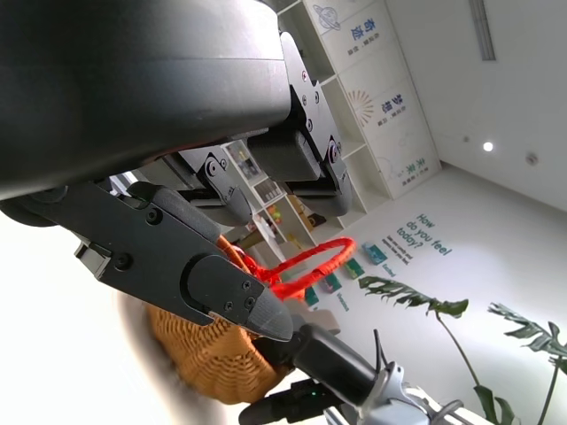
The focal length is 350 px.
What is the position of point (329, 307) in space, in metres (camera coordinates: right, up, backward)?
(0.403, -0.940, -3.462)

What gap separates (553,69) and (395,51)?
157.5 centimetres

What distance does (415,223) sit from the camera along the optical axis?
12.194 ft

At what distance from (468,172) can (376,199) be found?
3.459 feet

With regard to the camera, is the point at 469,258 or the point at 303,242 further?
the point at 303,242

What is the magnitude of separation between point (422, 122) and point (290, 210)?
1767mm

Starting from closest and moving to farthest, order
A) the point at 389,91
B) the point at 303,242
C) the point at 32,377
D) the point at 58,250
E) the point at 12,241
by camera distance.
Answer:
the point at 32,377, the point at 12,241, the point at 58,250, the point at 389,91, the point at 303,242

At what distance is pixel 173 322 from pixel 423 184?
4.155 m

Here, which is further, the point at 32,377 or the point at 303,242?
the point at 303,242

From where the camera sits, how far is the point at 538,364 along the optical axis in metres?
2.304

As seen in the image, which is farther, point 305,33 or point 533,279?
point 305,33

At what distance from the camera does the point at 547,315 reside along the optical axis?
2478 millimetres

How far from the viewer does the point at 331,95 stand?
3777 millimetres

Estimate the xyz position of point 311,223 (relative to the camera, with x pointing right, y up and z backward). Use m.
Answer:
(0.278, -0.133, -4.232)

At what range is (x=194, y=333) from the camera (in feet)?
1.026

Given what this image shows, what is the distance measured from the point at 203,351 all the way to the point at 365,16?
3.695 m

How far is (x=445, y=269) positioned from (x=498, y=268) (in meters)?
0.419

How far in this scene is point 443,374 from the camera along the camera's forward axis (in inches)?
99.54

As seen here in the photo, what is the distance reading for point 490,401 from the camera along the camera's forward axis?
1.362 m

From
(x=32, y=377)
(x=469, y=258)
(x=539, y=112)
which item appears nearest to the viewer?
(x=32, y=377)

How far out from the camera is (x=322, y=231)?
14.092 ft

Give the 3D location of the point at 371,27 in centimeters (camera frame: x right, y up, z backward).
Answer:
(80.5, 178.6, -336.7)

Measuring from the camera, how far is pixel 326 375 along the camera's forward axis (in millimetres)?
328
